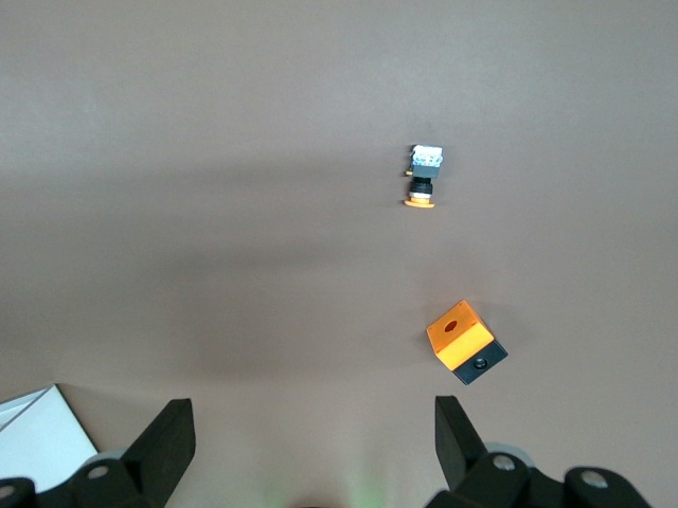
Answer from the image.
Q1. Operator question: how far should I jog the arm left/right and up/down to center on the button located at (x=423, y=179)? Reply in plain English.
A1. Move the gripper 11.9 centimeters right and 11.5 centimeters up.

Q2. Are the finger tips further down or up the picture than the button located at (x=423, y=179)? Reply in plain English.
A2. The finger tips are further down in the picture.

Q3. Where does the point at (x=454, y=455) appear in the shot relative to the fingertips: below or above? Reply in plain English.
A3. The point at (x=454, y=455) appears below the fingertips in the shot.

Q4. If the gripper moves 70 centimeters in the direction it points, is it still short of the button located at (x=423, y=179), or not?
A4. no

